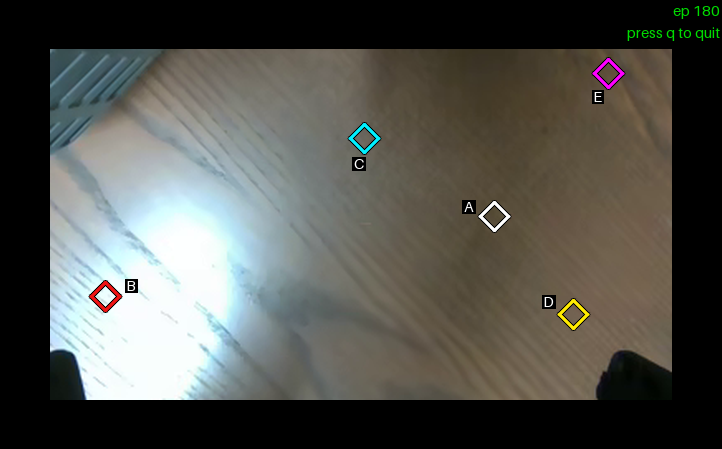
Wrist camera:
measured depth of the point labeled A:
32.1 cm.
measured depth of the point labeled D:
33.8 cm.
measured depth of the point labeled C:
30.4 cm.
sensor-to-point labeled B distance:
31.0 cm.
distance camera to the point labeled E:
30.8 cm.
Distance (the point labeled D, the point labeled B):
28.2 cm.
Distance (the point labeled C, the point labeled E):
14.4 cm.
